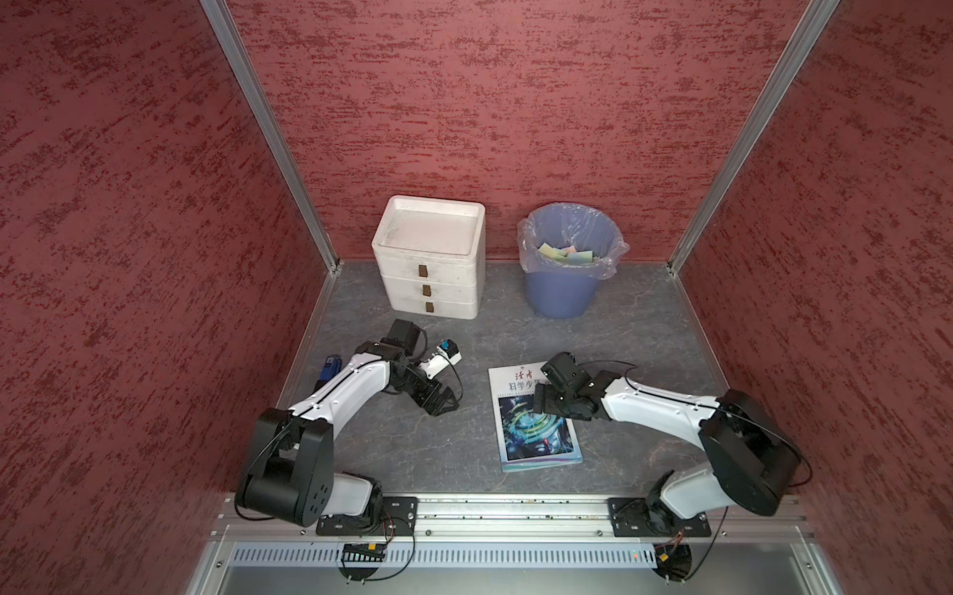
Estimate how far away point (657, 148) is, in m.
0.954
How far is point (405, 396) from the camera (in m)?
0.926
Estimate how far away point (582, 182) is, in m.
1.026
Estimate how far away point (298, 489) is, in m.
0.422
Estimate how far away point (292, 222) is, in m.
1.030
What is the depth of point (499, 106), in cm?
86.5
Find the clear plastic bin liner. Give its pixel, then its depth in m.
(560, 237), 1.063 m
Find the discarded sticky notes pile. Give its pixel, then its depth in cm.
(568, 253), 106.6 cm
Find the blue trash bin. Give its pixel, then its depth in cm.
(561, 290), 98.3 cm
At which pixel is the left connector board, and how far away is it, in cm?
(351, 552), 73.5 cm
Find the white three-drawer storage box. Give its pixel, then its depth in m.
(430, 252), 0.916 m
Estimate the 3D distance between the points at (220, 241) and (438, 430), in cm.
63.3
